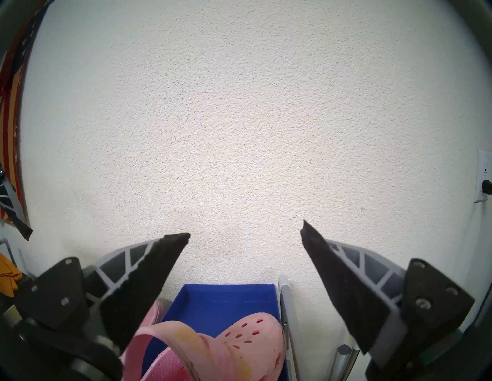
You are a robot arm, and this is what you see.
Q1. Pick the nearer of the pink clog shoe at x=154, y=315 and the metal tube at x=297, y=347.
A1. The metal tube.

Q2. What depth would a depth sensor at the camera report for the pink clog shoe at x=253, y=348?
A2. ~0.150 meters.

